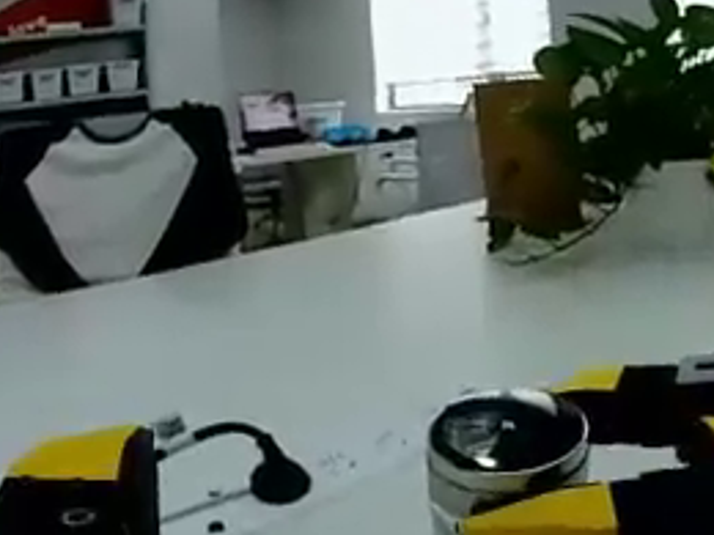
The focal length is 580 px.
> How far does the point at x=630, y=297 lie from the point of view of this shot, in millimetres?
589 millimetres
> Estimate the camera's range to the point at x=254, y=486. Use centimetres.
33.9 centimetres
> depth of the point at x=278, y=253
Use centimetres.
94.7 centimetres
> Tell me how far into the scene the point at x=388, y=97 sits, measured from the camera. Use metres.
4.065 metres
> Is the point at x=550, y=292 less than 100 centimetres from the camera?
Yes
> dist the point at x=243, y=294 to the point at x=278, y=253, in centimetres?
21.5 centimetres
